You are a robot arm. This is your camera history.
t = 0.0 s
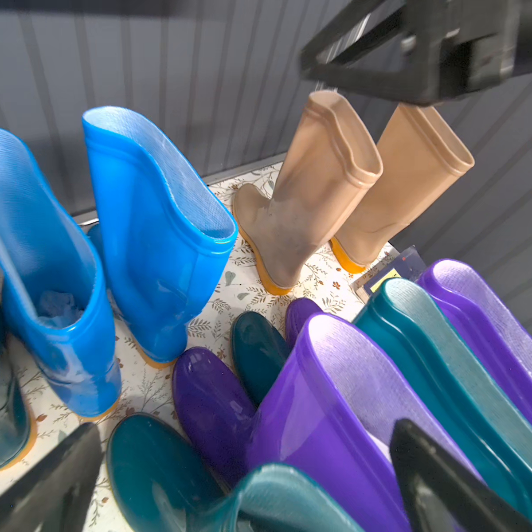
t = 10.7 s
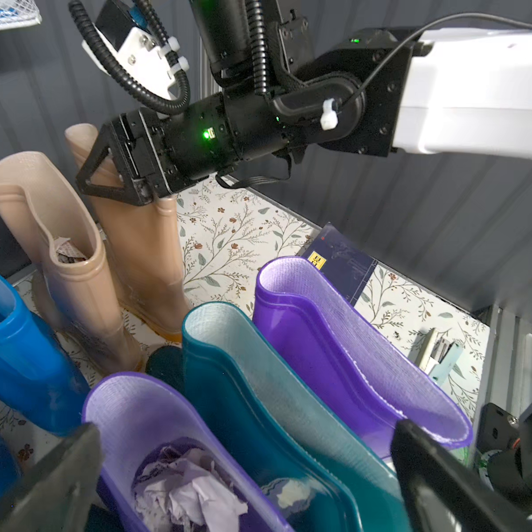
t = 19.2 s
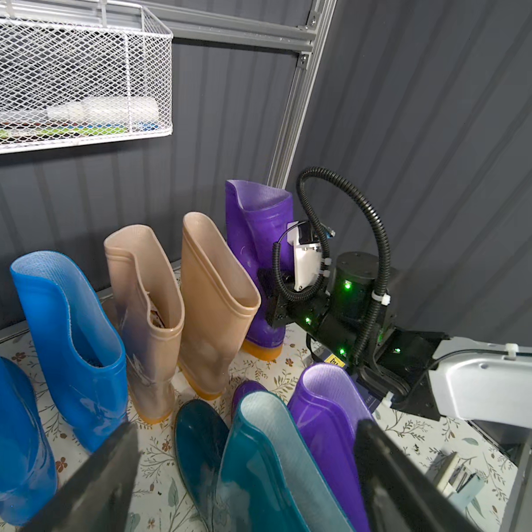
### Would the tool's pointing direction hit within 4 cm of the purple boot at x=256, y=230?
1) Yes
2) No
2

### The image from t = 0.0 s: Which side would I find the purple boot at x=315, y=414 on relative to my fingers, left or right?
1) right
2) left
1

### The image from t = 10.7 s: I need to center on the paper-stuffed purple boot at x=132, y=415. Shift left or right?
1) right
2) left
2

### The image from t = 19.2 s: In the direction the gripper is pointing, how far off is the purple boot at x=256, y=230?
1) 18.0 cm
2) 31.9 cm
2

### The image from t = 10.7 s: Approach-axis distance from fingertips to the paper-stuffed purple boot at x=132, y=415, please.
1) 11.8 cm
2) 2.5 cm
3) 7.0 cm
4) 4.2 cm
3

